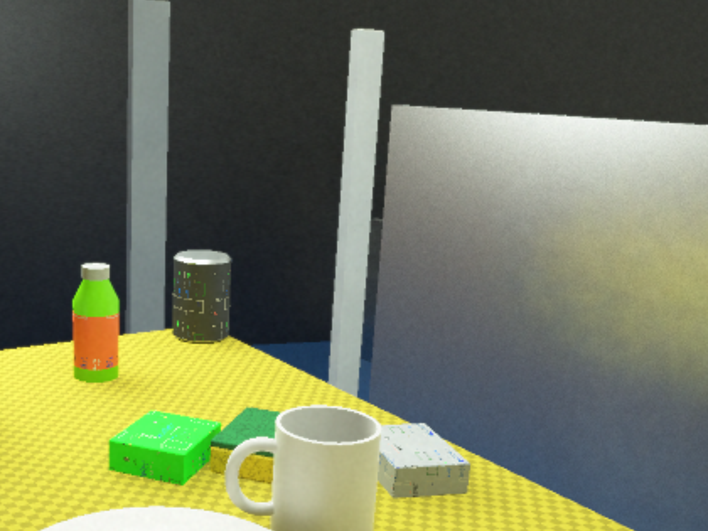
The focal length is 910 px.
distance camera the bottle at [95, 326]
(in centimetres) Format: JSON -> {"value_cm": 95.6}
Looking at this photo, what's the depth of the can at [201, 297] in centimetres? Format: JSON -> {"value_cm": 112.8}
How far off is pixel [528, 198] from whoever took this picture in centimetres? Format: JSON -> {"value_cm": 120.6}
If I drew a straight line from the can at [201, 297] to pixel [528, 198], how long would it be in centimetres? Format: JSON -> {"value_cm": 43.6}
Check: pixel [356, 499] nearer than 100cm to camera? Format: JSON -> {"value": true}
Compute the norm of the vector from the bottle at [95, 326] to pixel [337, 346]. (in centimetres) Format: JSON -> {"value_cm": 149.1}
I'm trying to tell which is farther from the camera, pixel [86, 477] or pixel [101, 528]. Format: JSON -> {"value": "pixel [86, 477]"}
